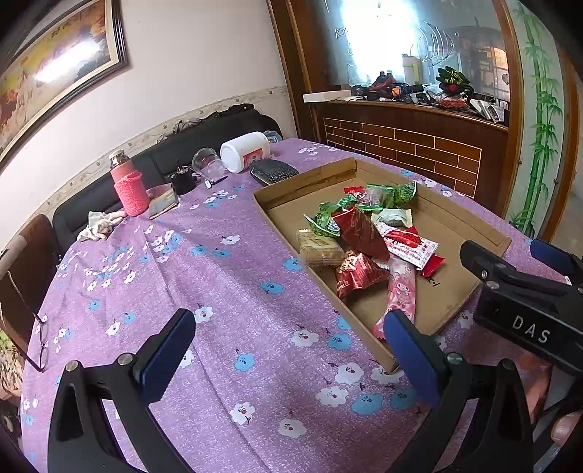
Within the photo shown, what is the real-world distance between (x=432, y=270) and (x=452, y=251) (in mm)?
61

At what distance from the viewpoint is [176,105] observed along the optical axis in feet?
4.12

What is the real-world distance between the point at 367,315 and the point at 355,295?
0.02 meters

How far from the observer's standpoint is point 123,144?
1.18 metres

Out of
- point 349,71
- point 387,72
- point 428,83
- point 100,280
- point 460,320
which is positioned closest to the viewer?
point 460,320

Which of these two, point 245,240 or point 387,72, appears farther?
point 387,72

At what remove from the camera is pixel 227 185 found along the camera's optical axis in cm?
49.4

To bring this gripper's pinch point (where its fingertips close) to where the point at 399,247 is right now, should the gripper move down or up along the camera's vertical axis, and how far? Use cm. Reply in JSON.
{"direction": "up", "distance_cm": 3.2}

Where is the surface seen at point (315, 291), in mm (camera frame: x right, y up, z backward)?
(26, -46, -220)

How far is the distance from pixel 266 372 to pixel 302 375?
30 mm

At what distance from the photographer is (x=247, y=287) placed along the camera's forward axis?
22.1cm

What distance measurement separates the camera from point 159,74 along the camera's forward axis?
1.05 meters

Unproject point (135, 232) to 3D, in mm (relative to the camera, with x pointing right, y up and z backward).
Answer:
(-347, 28, -418)

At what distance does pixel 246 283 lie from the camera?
22.6 centimetres

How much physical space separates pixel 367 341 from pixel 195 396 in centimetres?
15.2

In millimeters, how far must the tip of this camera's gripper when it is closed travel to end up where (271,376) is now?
79

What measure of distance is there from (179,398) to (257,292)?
0.433 ft

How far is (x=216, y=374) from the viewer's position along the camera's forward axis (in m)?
0.17

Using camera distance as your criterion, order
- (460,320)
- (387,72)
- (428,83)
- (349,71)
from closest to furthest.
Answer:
1. (460,320)
2. (428,83)
3. (387,72)
4. (349,71)

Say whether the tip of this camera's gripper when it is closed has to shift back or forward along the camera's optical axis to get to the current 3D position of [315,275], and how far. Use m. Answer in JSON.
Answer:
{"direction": "forward", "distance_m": 0.057}

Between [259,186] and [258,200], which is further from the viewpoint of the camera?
[259,186]

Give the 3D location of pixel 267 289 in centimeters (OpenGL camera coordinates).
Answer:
(-2.2, -4.6, -22.4)

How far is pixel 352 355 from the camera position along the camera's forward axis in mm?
157

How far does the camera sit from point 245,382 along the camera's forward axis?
6.17 inches

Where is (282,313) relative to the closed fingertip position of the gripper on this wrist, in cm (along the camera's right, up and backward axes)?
(-0.6, -2.7, -6.4)

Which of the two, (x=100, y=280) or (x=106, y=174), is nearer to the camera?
(x=100, y=280)

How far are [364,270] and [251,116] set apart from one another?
1.58 metres
